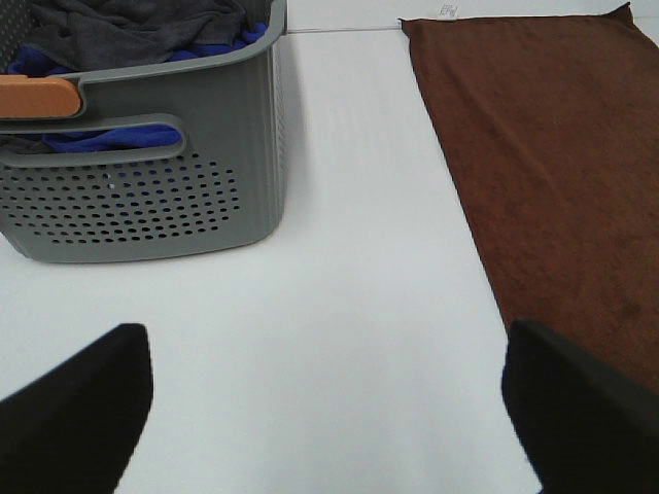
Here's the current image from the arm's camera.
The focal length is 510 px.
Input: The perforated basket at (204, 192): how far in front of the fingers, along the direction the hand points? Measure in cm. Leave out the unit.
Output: 26.7
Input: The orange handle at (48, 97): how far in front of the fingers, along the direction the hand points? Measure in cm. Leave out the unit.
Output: 19.6
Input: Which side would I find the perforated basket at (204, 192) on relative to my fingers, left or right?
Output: left
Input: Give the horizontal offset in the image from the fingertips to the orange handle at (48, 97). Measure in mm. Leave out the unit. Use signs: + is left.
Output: +154
